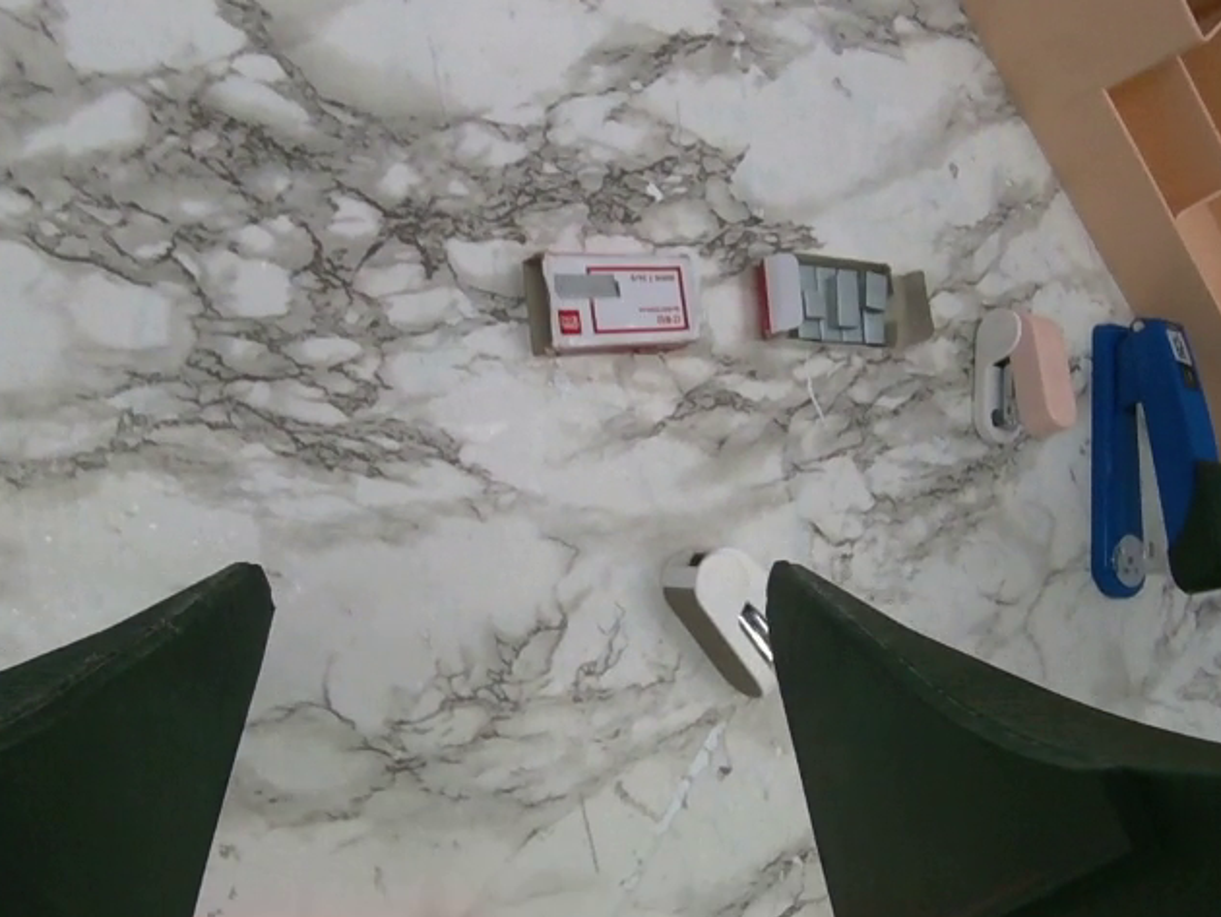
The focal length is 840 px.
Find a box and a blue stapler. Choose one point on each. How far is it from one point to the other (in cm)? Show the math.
Box: pixel (607, 301), depth ≈ 33.2 cm
Blue stapler: pixel (1144, 379), depth ≈ 44.7 cm
Offset in the image plane ≈ 29.6 cm
Depth offset = 44.7 − 33.2 = 11.5 cm
Distance = √(offset in the image plane² + depth offset²) = √(29.6² + 11.5²) = 31.8 cm
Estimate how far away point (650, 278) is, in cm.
34.0
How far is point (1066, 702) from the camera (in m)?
0.085
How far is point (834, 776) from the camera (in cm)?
11.5
